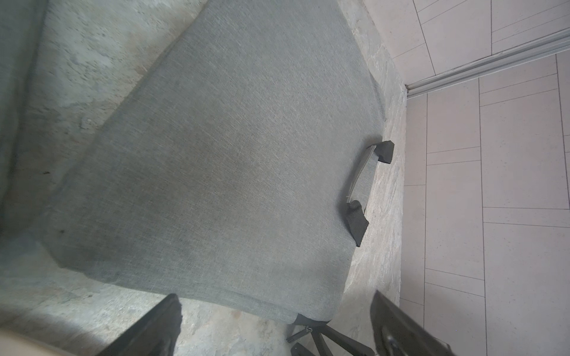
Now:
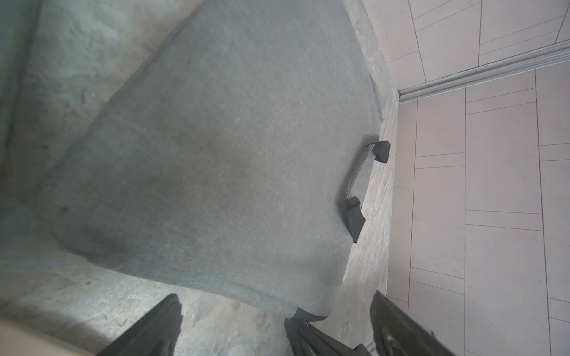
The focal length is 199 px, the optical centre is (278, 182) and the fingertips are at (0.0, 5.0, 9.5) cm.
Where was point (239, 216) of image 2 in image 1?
[233, 227]
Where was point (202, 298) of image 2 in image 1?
[201, 306]
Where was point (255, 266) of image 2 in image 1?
[252, 274]
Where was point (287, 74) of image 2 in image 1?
[279, 83]
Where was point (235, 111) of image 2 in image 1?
[225, 126]
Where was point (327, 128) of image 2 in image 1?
[324, 133]
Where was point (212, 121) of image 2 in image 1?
[202, 137]
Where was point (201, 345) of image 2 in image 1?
[202, 352]
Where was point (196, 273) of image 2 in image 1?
[192, 284]
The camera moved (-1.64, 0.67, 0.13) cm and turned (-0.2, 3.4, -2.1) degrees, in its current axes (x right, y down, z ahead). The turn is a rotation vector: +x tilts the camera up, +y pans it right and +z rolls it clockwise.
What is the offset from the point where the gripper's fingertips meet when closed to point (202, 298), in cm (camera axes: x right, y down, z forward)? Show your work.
Match in image 1: (201, 306)
Lens distortion: small
Without the rotation = (201, 306) rotated by (0.2, -3.4, 2.1) degrees = (183, 305)
Disparity in x = 183 - 202 = -19 px
Pixels from centre = 183 - 278 = -95 px
Depth = (focal length · move right - pixels from centre · move ahead) / disparity = (199 · (-1.64) - (-95) · 0.13) / (-19) = (-326.36 - (-12.35)) / (-19) = -314.01 / (-19) = 16.5 cm
Right of the camera ≈ -6.3 cm
Down from the camera ≈ 8.9 cm
From the fingertips = (right, down, depth) - fingertips = (-6.3, 8.9, 16.5) - (0.0, 5.0, 9.5) = (-6.3, 3.9, 7.0) cm
Is that point where the fingertips would close? no
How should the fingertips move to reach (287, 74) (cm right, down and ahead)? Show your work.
Match in image 1: (279, 83)
Lens distortion: small
Without the rotation = (279, 83) rotated by (0.2, -3.4, 2.1) degrees = (271, 82)
Disparity in x = 271 - 287 = -16 px
Pixels from centre = 271 - 278 = -7 px
Depth = (focal length · move right - pixels from centre · move ahead) / disparity = (199 · (-1.64) - (-7) · 0.13) / (-16) = (-326.36 - (-0.91)) / (-16) = -325.45 / (-16) = 20.3 cm
Right of the camera ≈ 0.9 cm
Down from the camera ≈ -10.4 cm
From the fingertips = (right, down, depth) - fingertips = (0.9, -10.4, 20.3) - (0.0, 5.0, 9.5) = (0.9, -15.4, 10.8) cm
Is that point where the fingertips would close? no
